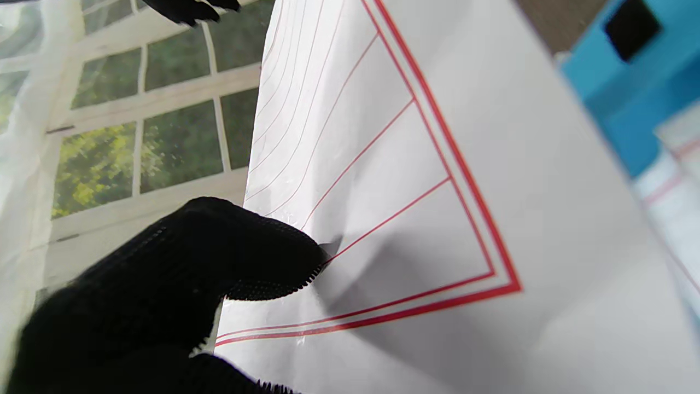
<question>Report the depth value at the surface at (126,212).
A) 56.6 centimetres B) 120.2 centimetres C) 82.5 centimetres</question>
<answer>A</answer>
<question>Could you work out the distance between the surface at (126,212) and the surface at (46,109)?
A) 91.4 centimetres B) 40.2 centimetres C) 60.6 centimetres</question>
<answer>B</answer>
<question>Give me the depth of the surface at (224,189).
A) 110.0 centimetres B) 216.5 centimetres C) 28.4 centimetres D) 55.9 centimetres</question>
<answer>D</answer>
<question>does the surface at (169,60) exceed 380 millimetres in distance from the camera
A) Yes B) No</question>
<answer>A</answer>
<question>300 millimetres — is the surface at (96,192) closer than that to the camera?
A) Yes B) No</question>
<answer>B</answer>
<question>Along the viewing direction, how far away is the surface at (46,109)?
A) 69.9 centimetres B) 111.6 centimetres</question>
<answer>A</answer>
